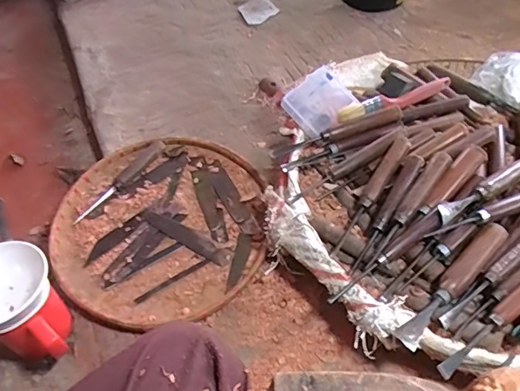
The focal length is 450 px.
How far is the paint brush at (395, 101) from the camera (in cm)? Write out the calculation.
Edges: (337, 116), (448, 85)
Actual span across the line of sight ≈ 16.2 cm
Span in the image = √((448 - 337)² + (116 - 85)²) = 115 px
Depth = focal length × actual span / span in the image = 450 × 16.2 / 115 = 63.4 cm
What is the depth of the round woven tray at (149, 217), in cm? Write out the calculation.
Edges: (48, 242), (267, 243)
Actual span across the line of sight ≈ 30.1 cm
Span in the image = √((267 - 48)² + (243 - 242)²) = 219 px
Depth = focal length × actual span / span in the image = 450 × 30.1 / 219 = 61.8 cm
